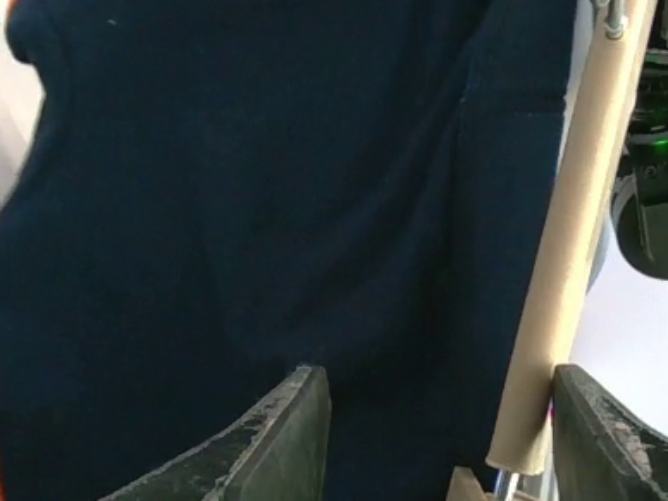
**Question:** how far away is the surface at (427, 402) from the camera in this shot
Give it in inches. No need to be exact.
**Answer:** 7 in

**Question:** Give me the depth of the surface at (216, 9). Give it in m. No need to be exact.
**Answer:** 0.20 m

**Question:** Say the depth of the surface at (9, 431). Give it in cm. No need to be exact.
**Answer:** 23 cm

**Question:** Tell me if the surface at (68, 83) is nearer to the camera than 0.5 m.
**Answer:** yep

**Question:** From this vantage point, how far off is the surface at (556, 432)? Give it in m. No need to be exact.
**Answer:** 0.13 m

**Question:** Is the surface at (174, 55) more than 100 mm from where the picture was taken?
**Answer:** yep

